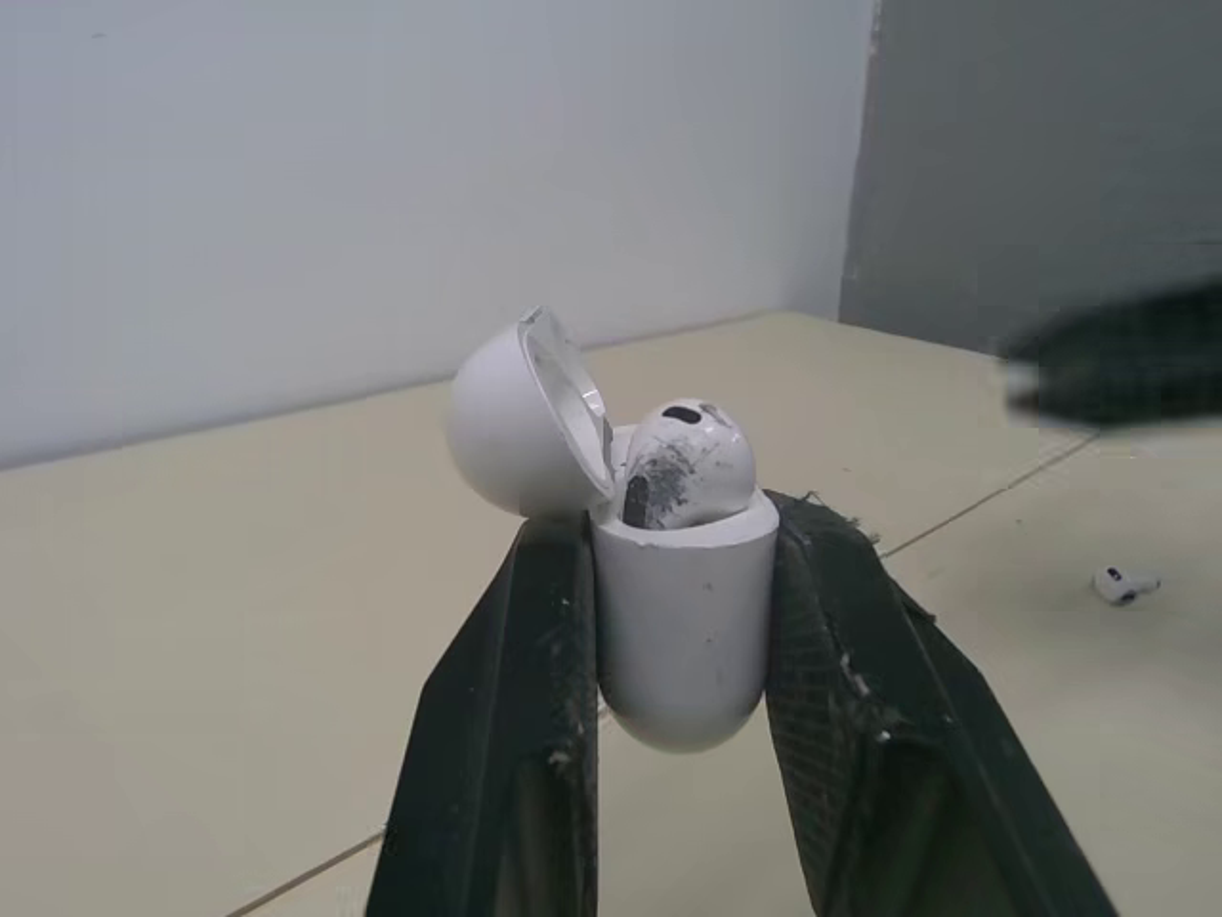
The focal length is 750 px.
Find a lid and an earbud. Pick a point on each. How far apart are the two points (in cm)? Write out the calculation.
Lid: at (527, 428), depth ~ 7.6 cm
Earbud: at (690, 472), depth ~ 7.8 cm
Difference in the image plane ~ 1.7 cm
Depth difference = 7.8 - 7.6 = 0.2 cm
Distance = sqrt(difference in the image plane**2 + depth difference**2) = sqrt(1.7**2 + 0.2**2) = 1.7 cm
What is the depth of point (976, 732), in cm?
6.0
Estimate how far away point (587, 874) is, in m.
0.064
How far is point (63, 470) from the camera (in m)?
0.477
